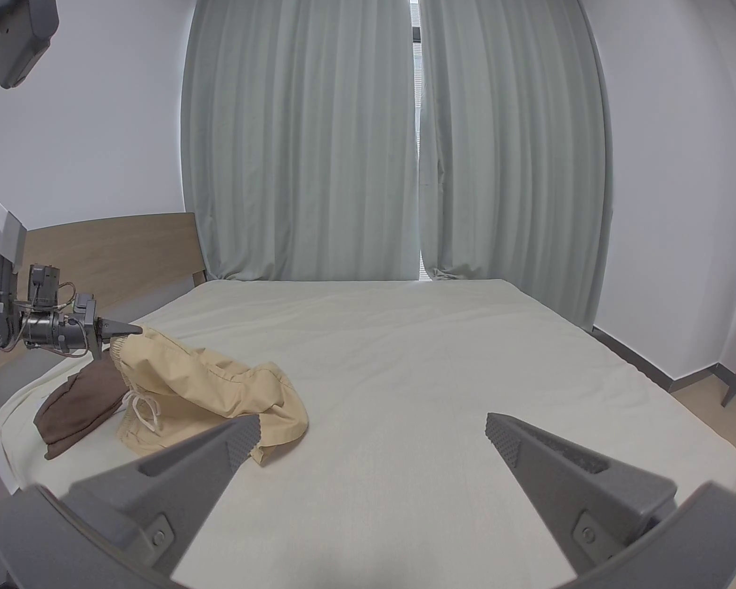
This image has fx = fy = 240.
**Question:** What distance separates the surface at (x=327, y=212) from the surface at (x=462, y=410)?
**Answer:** Close to 4.1 feet.

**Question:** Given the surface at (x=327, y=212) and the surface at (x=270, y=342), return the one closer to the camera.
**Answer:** The surface at (x=270, y=342), it seems.

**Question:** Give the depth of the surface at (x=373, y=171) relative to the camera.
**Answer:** I'd estimate 4.2 feet.

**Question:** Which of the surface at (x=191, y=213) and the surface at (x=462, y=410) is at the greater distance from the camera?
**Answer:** It would be the surface at (x=191, y=213).

